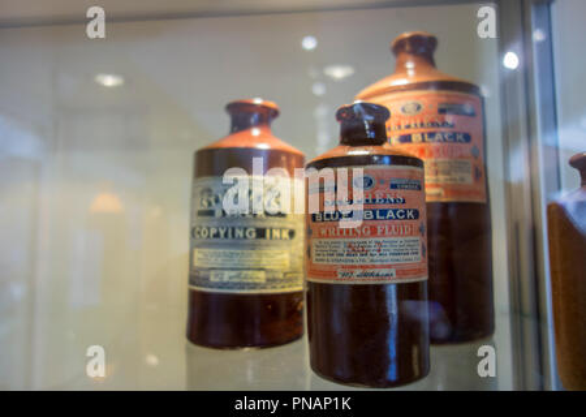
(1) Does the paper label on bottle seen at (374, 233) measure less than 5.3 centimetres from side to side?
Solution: no
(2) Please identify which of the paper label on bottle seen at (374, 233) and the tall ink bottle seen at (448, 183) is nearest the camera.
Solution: the paper label on bottle
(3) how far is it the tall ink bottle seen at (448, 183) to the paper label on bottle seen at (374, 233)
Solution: approx. 10.0 centimetres
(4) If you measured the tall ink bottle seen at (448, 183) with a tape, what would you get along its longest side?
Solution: approx. 23.7 centimetres
